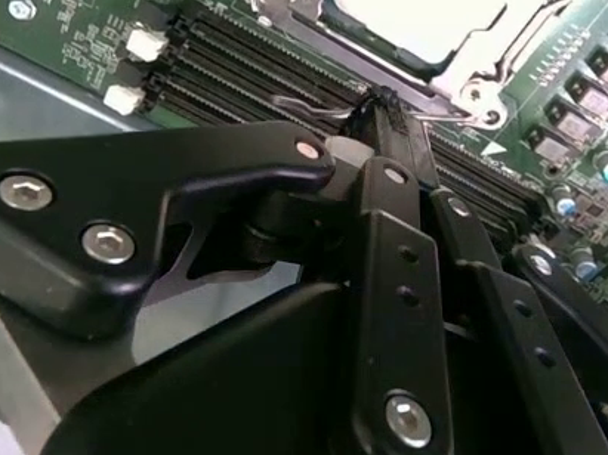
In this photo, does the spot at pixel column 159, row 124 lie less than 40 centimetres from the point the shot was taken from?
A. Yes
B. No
A
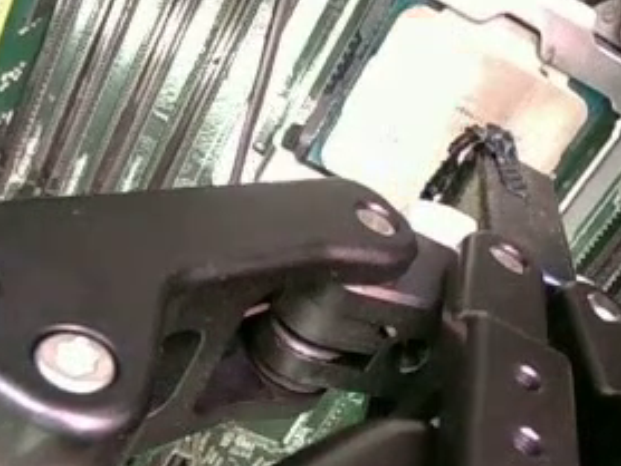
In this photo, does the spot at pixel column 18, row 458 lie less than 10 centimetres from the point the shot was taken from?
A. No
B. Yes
B
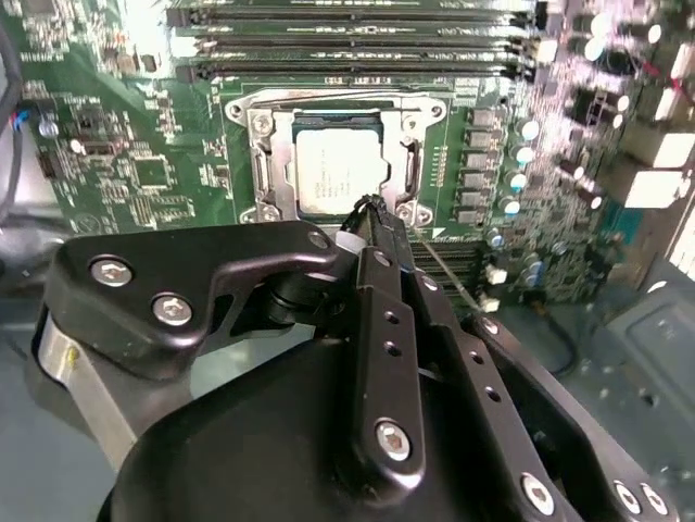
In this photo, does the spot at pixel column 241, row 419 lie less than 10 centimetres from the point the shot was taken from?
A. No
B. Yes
B
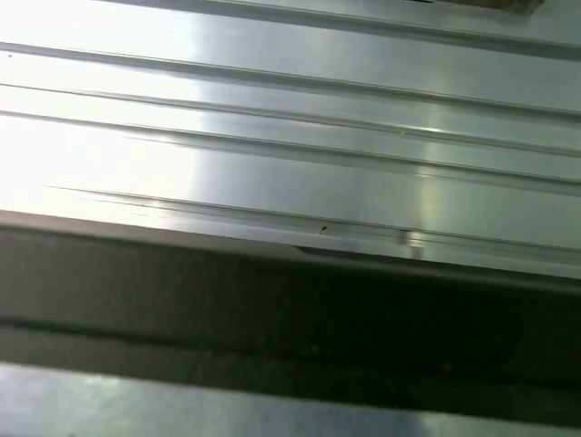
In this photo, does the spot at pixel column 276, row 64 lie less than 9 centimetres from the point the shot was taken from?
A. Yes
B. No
B
